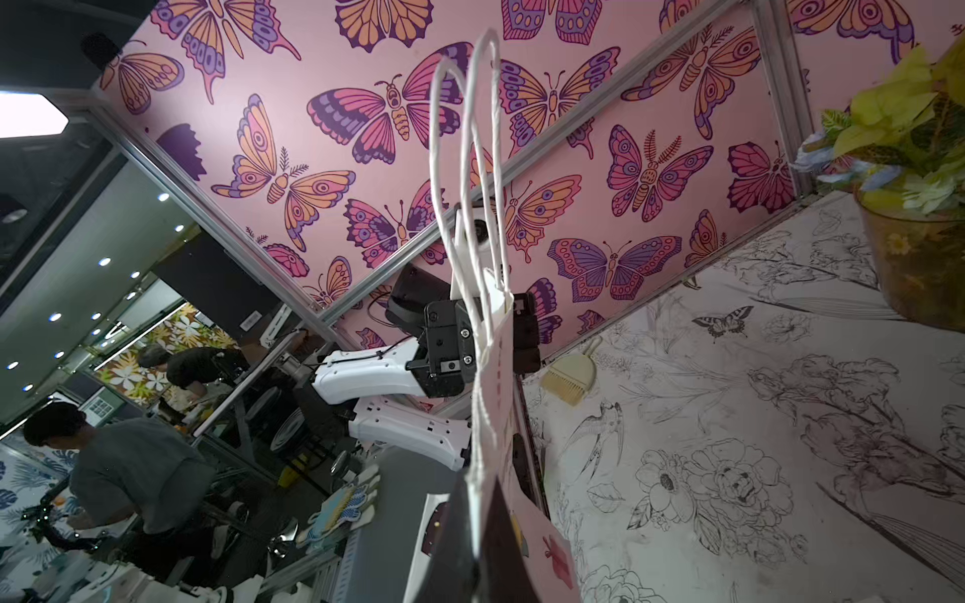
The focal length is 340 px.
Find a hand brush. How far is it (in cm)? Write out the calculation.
Pixel: (568, 380)
Endpoints: (558, 396), (593, 338)
Size in pixels = √((593 - 558)² + (396 - 338)²) = 68 px
Real size ≈ 14.8 cm
Distance from the camera = focal length · real size / size in pixels = 340 · 14.8 / 68 = 74.0 cm
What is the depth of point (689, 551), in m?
0.41
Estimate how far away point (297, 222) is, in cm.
71.2
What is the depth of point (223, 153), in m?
0.65
